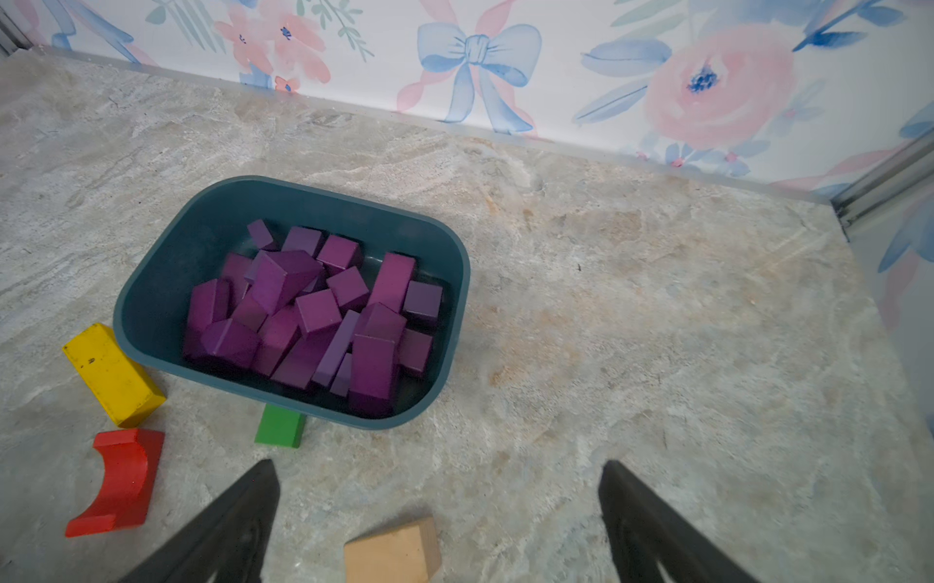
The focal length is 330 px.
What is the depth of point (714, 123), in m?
0.361
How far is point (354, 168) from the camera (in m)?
0.404
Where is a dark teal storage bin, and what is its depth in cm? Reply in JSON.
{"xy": [206, 231], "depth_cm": 28.4}
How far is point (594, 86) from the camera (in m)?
0.359
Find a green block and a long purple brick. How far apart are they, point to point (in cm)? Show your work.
Green block: pixel (280, 423), depth ≈ 25.0 cm
Long purple brick: pixel (296, 369), depth ≈ 26.3 cm
Offset across the image ≈ 3.7 cm
Depth offset = 26.3 - 25.0 = 1.3 cm
Distance = sqrt(offset across the image^2 + depth offset^2) = sqrt(3.7^2 + 1.3^2) = 3.9 cm
